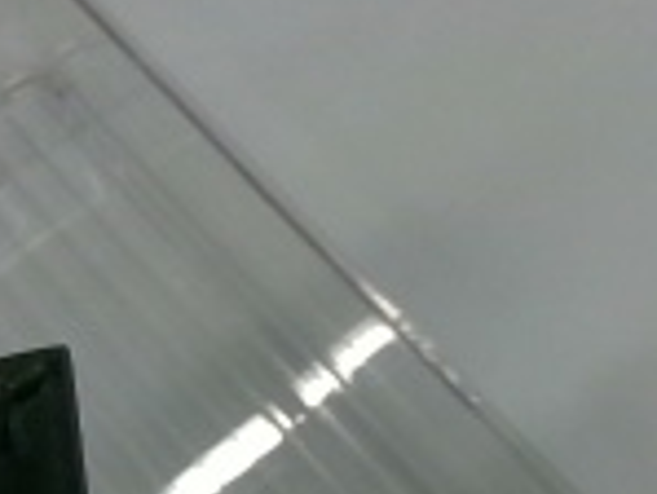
If you measured straight from the point at column 138, row 302 to the point at column 390, row 33 with a ruler, what would you get? Tell me briefly.
Around 4.3 inches.
From where this photo was taken, how far away is the point at column 518, row 191? Tell me briefly.
Maybe 10.5 inches.
Find the distance between the point at column 575, row 160 and the camera. Tell me briefly.
That's 10.6 inches.
Not the pixel distance, the real one: how far is the point at column 518, row 2 from the point at column 575, row 160? Tell me briefly.
I'd say 2.3 inches.
Does the point at column 81, row 355 appear deeper in the image than the point at column 518, row 2? (yes/no)
No.
